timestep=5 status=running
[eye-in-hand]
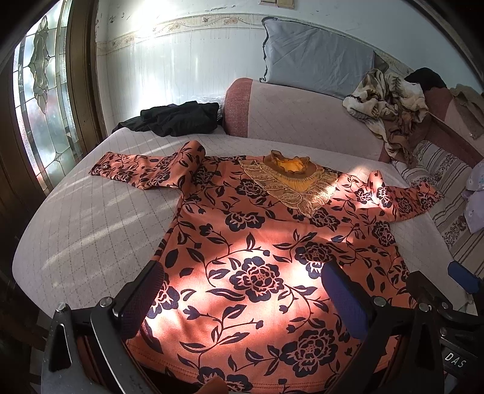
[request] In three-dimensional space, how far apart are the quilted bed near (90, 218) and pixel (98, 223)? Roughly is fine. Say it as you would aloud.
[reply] thirty-four millimetres
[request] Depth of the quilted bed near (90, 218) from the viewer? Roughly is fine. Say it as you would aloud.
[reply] three hundred one millimetres
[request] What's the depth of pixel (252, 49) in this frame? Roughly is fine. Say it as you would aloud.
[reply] six hundred sixty-eight millimetres
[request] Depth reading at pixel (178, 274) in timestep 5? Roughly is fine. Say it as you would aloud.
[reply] two hundred forty millimetres
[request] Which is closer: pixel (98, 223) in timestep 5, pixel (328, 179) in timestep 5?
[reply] pixel (98, 223) in timestep 5
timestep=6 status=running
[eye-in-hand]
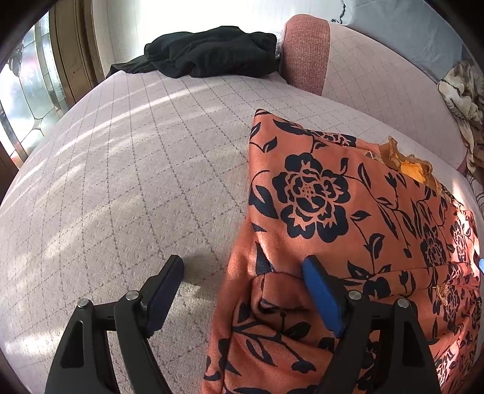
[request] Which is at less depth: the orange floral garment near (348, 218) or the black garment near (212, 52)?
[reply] the orange floral garment
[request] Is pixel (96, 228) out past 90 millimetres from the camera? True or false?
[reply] true
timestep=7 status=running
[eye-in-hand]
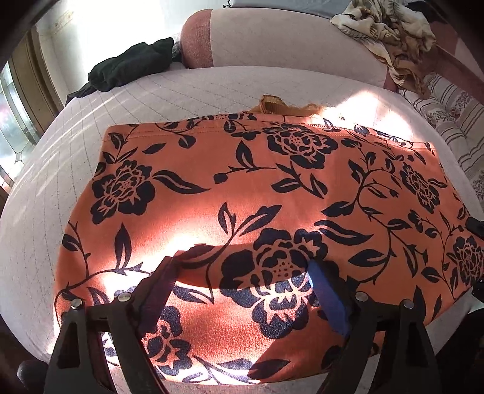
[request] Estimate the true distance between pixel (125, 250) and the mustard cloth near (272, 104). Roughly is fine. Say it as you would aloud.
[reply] two hundred twenty-seven millimetres
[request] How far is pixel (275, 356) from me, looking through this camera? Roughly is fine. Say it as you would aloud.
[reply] seventy-five millimetres
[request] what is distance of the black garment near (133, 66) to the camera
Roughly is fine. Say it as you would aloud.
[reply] three hundred twenty-five millimetres
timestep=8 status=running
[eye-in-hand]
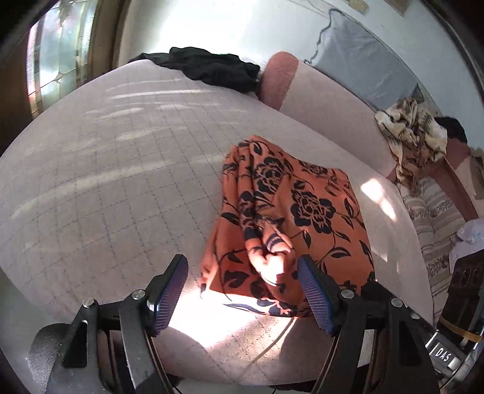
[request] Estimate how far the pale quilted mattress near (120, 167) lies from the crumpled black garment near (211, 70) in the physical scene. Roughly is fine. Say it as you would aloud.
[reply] four hundred seventeen millimetres
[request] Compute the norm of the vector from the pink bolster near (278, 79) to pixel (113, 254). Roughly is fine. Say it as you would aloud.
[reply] six hundred seventy-one millimetres
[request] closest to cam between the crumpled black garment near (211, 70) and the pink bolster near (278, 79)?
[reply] the crumpled black garment
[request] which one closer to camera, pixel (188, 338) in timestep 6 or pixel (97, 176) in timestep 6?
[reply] pixel (188, 338) in timestep 6
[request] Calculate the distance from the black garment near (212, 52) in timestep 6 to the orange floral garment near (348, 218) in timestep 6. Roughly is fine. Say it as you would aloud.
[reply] three hundred forty-six millimetres
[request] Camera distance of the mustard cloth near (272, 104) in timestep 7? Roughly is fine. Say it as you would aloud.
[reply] two hundred eleven millimetres
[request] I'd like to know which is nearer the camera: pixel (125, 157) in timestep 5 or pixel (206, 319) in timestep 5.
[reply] pixel (206, 319) in timestep 5
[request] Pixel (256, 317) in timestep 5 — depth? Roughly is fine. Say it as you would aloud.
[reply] two hundred ten millimetres
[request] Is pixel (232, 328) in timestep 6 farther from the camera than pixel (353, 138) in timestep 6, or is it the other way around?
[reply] pixel (353, 138) in timestep 6
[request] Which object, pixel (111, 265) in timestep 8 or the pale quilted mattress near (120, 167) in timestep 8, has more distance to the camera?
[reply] the pale quilted mattress near (120, 167) in timestep 8
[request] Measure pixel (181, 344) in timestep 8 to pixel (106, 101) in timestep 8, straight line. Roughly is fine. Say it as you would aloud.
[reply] four hundred eighty-nine millimetres
